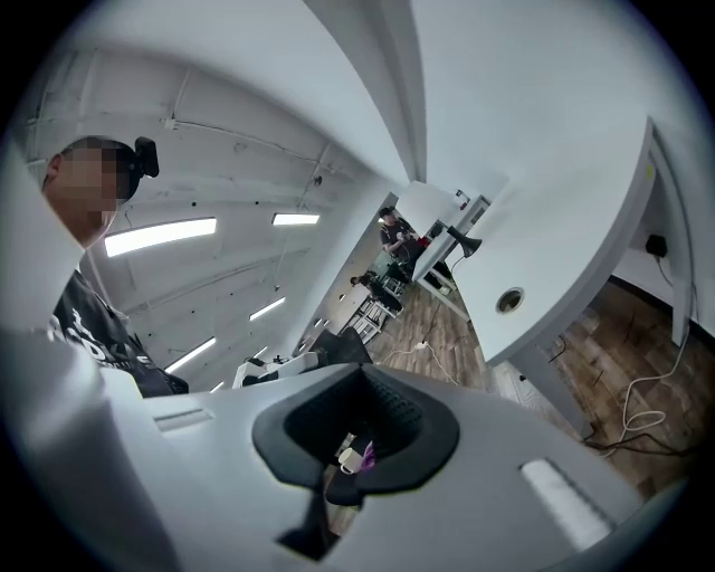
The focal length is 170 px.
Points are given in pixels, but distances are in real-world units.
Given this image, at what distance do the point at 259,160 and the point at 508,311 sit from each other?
2919mm

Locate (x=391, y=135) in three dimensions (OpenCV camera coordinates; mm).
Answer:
(184, -905, 845)

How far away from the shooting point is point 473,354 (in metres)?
1.164

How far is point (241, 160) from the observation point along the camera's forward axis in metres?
1.643

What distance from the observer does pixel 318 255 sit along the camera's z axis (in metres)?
4.646

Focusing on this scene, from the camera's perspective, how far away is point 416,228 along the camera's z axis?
2.128 feet

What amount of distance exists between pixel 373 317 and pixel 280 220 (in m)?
3.362

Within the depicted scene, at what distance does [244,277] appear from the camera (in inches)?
132.29

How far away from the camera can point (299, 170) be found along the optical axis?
2.543 meters

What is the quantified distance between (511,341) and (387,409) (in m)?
0.256

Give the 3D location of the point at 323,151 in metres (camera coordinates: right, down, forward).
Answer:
(-0.655, -2.229, 2.425)

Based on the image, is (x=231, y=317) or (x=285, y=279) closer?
(x=231, y=317)

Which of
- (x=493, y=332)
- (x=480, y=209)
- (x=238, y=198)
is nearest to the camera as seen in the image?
(x=493, y=332)

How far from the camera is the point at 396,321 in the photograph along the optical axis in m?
4.061

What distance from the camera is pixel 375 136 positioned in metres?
1.011

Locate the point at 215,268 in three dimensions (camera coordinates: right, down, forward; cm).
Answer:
(-264.7, -23.7, 247.9)

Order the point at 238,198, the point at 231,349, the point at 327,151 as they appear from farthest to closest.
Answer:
1. the point at 231,349
2. the point at 327,151
3. the point at 238,198

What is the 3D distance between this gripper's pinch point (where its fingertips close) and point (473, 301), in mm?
407

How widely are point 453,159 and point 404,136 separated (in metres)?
0.378

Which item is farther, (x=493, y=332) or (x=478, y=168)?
(x=478, y=168)

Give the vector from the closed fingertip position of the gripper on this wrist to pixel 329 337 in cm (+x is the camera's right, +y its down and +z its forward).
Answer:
(-21.1, 32.0, 97.2)

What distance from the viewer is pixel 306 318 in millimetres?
5104

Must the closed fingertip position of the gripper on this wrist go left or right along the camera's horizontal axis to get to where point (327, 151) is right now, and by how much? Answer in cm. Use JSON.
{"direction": "left", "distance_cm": 58.7}

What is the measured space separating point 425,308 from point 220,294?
13.760 ft

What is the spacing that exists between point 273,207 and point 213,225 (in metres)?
1.424

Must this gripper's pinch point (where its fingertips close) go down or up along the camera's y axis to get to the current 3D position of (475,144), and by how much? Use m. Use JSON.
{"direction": "up", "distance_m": 0.747}

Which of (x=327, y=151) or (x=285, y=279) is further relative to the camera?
(x=285, y=279)
